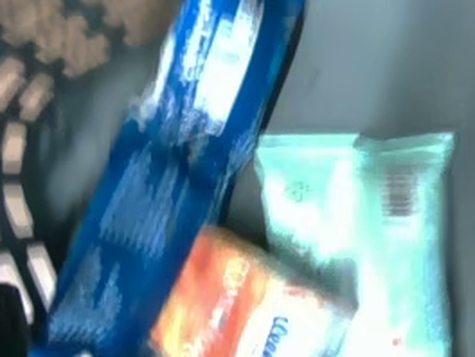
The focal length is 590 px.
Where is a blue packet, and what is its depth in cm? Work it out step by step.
Location: (184, 143)
Edges: (115, 139), (229, 193)
Apparent span = √((229 - 115)² + (193 - 139)²) = 126 px
Physical span ≈ 5.6 cm
Distance from the camera = focal length × physical span / apparent span = 590 × 5.6 / 126 = 26.2 cm
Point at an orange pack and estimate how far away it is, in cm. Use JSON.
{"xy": [249, 332], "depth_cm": 21.4}
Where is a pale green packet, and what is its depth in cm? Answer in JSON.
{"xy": [353, 188], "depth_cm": 24.7}
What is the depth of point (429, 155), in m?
0.262
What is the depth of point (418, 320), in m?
0.233
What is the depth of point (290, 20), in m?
0.268
